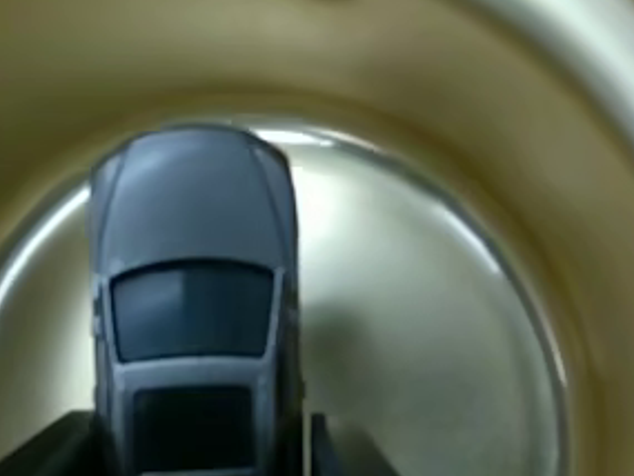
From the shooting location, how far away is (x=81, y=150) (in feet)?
0.536

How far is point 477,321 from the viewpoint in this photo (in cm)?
15.8

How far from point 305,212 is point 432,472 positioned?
53mm

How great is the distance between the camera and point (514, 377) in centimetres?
15.6

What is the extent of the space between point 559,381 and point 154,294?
0.081 metres

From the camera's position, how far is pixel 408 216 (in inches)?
6.37

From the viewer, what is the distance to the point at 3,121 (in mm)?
146

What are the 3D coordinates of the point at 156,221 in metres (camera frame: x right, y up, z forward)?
(-0.020, 0.002, 0.107)

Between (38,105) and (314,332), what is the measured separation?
64 millimetres

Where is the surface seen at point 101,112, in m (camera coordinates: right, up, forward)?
(-0.039, 0.023, 0.155)

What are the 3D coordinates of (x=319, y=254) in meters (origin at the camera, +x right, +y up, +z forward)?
(0.000, -0.003, 0.163)

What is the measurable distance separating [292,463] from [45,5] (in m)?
0.073

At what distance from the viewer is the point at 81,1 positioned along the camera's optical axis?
12.4 centimetres

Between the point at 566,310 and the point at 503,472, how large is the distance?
0.102ft

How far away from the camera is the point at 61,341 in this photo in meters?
0.170

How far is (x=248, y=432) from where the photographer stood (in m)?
0.105

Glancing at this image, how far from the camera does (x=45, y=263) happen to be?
171 mm

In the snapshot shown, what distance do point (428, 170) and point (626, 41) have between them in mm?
69
